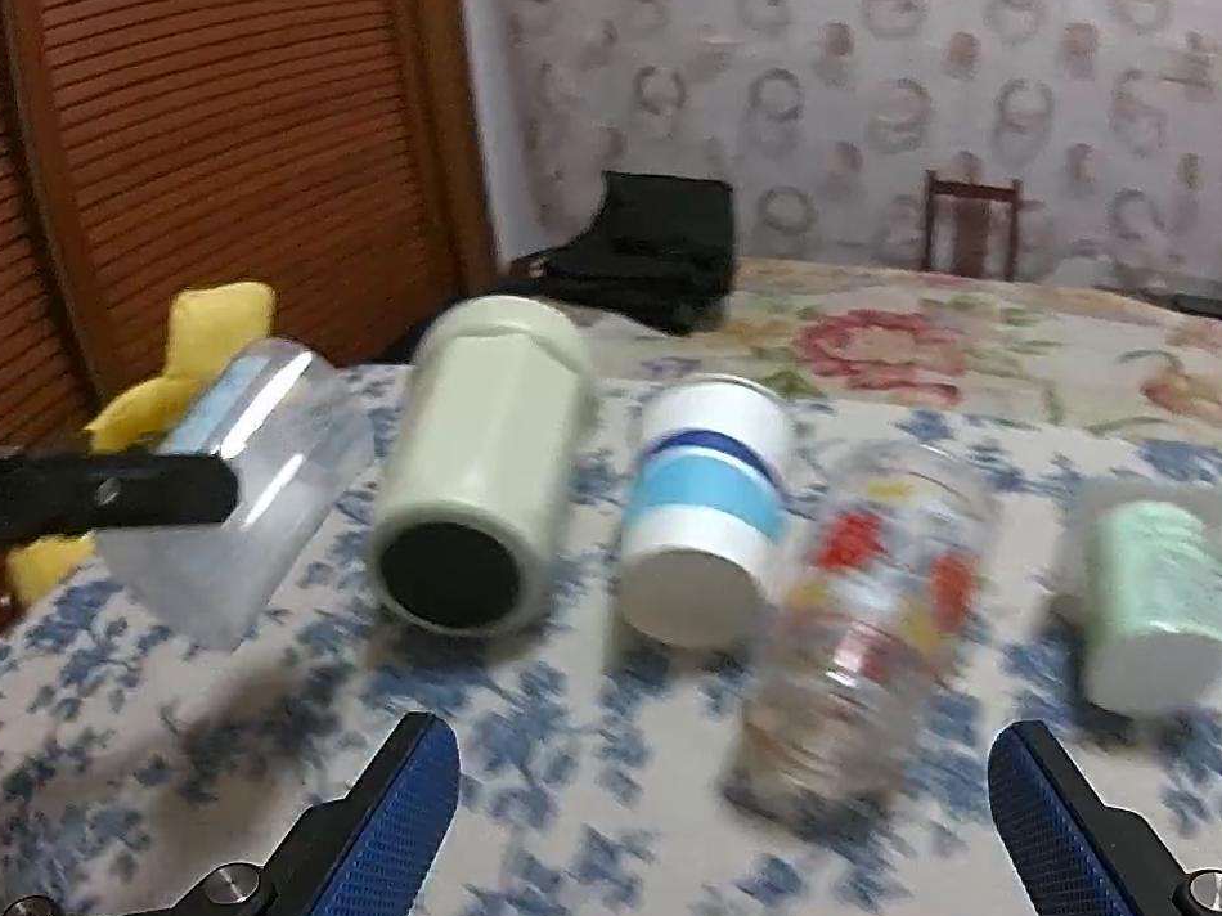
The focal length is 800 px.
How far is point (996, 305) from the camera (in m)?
1.243
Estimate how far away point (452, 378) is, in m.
0.297
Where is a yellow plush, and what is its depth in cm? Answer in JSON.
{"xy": [219, 322], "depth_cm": 62.7}
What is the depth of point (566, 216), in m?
2.222
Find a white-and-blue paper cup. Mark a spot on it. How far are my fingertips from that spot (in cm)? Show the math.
Where the fingertips would meet: pixel (730, 730), depth: about 12.9 cm
White-and-blue paper cup: pixel (705, 520), depth: about 25.5 cm
Ahead = object depth - fingertip depth = 25.5 - 12.9 = 12.6 cm
Right of the fingertips: about -0.7 cm
Down from the fingertips: about -3.4 cm
Total distance = sqrt(ahead^2 + right^2 + down^2) = sqrt(12.6^2 + (-0.7)^2 + (-3.4)^2) = 13.1 cm
